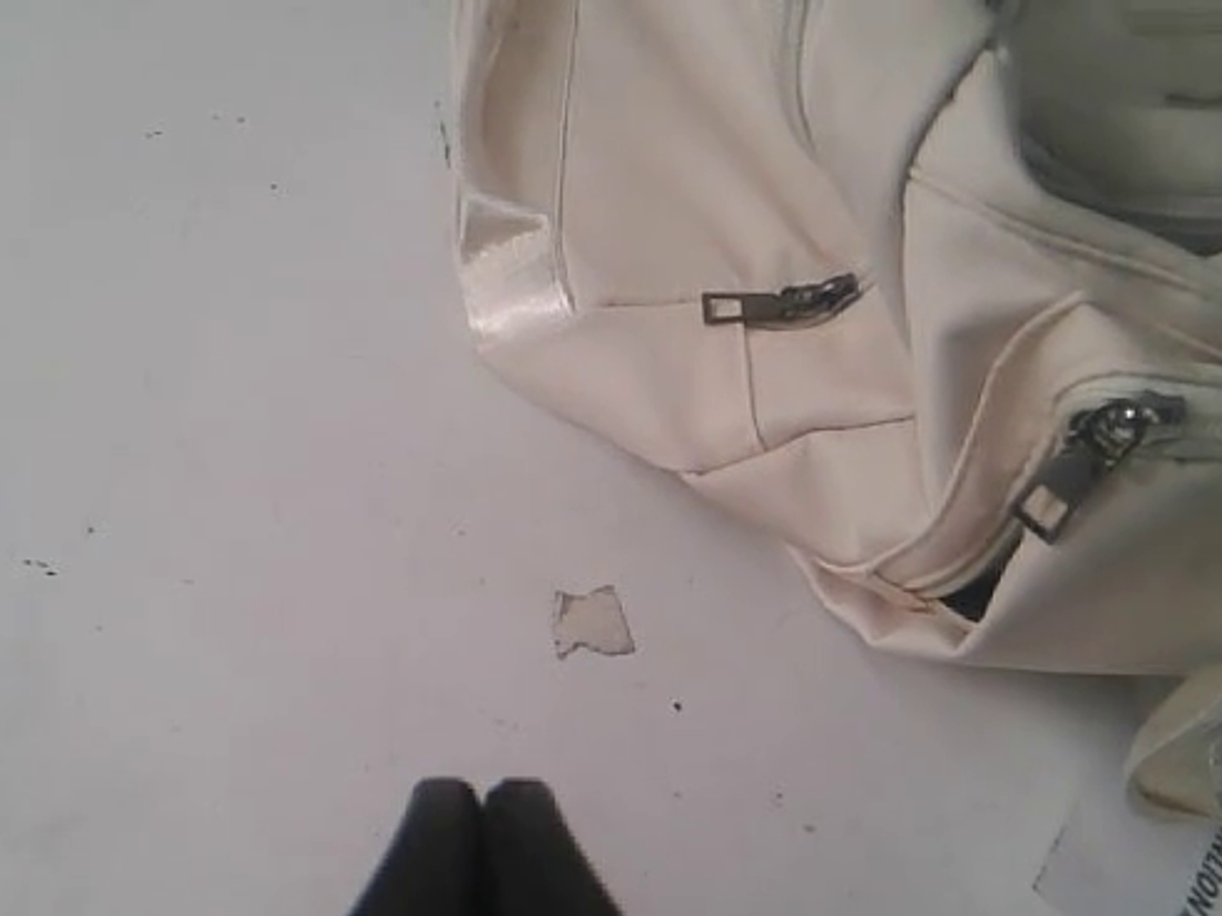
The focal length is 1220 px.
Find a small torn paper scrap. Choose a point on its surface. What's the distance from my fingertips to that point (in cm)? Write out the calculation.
Where the fingertips would meet: at (481, 869), depth ≈ 12.0 cm
Small torn paper scrap: at (596, 626), depth ≈ 32.1 cm
Ahead = object depth - fingertip depth = 32.1 - 12.0 = 20.1 cm
Right of the fingertips ≈ 3.3 cm
Down from the fingertips ≈ -1.0 cm
Total distance = √(ahead² + right² + down²) = √(20.1² + 3.3² + (-1.0)²) = 20.4 cm
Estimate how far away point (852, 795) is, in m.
0.298
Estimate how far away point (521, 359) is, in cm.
36.8
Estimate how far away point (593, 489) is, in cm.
35.2
